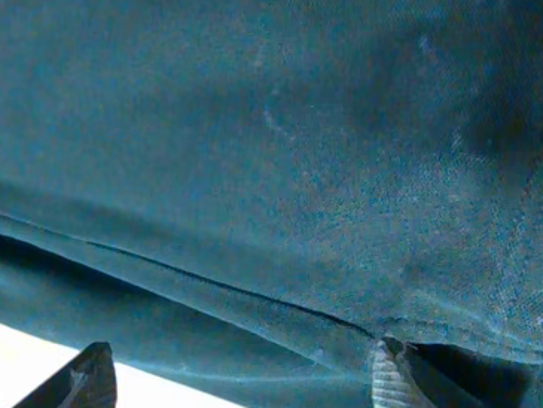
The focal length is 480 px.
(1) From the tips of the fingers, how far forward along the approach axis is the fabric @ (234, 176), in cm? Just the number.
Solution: 8.2
